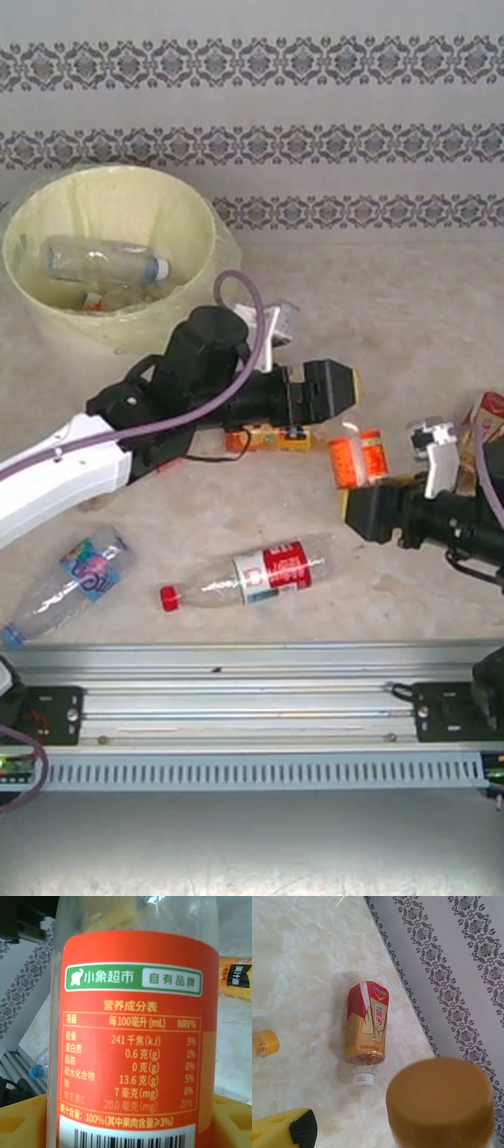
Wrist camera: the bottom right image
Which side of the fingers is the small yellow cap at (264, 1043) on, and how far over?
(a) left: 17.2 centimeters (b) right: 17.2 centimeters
a

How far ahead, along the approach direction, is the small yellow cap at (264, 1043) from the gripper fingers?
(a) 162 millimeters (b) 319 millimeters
a

